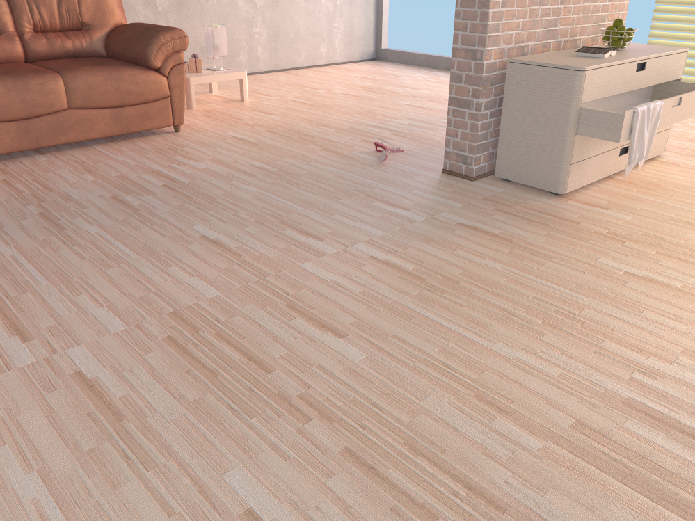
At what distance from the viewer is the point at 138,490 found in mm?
1309

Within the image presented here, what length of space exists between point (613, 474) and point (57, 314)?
1651 millimetres

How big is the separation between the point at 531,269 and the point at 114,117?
2737mm

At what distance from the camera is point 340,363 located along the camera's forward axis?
1731 mm

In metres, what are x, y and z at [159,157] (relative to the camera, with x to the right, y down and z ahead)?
(-1.09, -0.60, 3.57)

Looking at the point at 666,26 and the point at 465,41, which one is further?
the point at 666,26

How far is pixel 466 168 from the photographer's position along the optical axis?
3227 mm

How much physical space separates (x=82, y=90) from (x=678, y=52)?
3352 mm

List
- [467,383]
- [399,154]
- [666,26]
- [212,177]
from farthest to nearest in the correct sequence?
[666,26] > [399,154] > [212,177] > [467,383]

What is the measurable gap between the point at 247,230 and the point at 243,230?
1cm

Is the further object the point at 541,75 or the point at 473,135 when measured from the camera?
the point at 473,135

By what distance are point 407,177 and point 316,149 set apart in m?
0.74

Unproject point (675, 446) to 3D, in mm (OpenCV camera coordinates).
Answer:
(766, 434, 1438)

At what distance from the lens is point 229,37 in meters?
6.03

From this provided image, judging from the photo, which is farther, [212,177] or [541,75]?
[212,177]

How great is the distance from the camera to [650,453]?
1.41 meters

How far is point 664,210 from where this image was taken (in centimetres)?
285

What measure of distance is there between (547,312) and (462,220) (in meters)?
0.82

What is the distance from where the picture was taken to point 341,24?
6.90 metres

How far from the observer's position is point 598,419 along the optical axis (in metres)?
1.52

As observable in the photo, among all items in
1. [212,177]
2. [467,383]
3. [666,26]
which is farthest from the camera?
[666,26]

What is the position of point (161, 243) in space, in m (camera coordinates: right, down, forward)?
(-0.75, -0.07, 2.47)

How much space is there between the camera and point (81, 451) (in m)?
1.41
